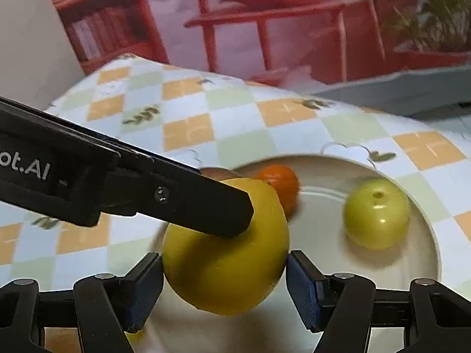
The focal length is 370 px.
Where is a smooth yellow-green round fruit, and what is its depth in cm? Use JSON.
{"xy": [221, 276], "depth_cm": 13.1}
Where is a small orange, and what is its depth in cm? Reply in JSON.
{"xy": [287, 179], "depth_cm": 26.9}
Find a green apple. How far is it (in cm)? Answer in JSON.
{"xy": [378, 206], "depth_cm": 22.3}
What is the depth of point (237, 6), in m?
0.78
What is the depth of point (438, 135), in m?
0.32
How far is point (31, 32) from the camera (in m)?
1.04
